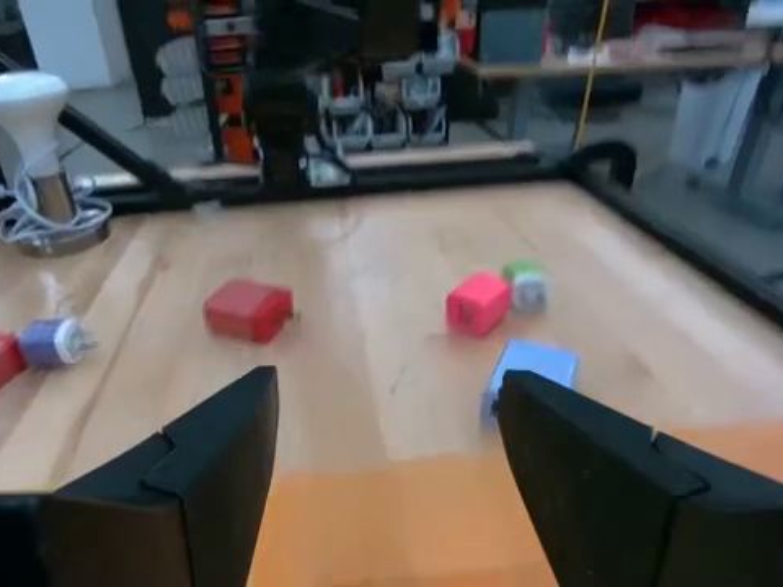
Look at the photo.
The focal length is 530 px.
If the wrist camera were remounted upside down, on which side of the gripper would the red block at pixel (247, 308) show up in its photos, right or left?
Right.
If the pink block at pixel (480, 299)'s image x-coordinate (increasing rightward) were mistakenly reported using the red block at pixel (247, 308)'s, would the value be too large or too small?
Too small.
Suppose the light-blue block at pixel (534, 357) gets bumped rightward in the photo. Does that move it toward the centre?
No.
